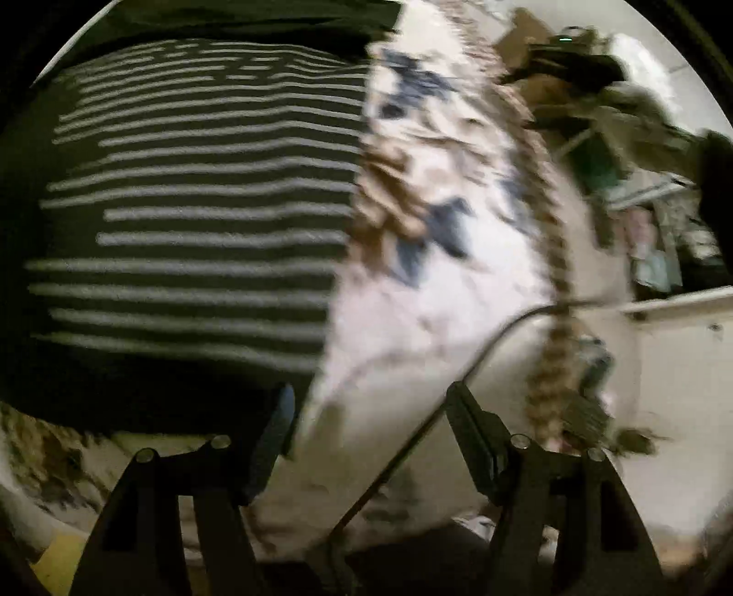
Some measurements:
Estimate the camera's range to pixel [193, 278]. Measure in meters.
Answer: About 0.123 m
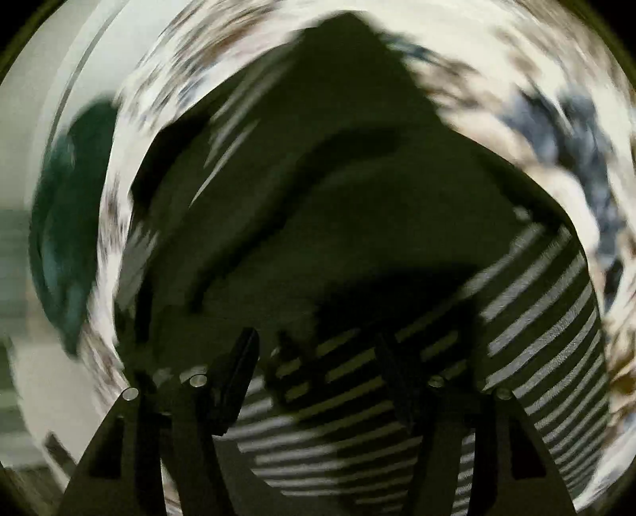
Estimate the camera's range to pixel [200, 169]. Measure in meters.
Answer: About 0.127 m
